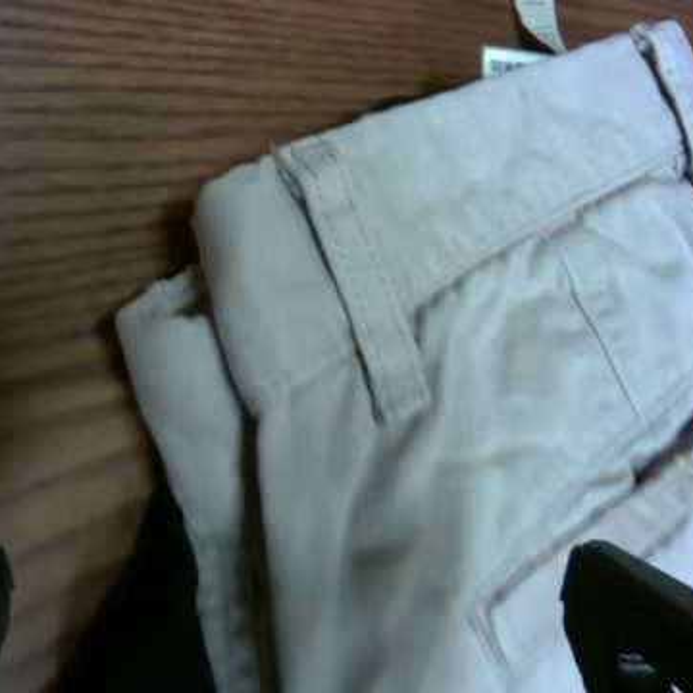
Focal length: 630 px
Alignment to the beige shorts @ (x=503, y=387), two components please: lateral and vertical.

right by 2.0 inches, up by 0.1 inches

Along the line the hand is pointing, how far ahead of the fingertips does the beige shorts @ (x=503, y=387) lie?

2.1 inches

